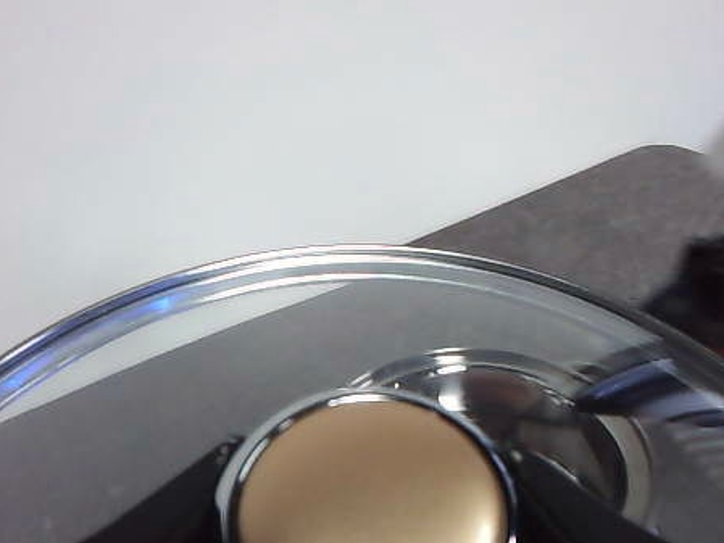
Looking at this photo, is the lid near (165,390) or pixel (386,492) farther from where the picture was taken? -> lid near (165,390)
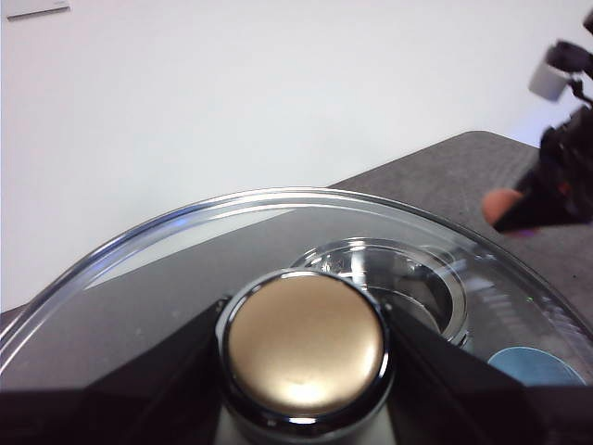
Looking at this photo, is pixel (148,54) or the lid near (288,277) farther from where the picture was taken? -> pixel (148,54)
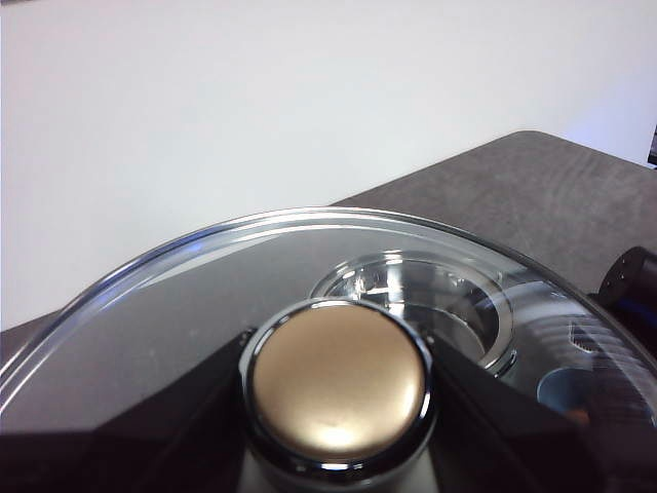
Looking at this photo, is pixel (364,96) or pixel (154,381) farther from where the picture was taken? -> pixel (364,96)
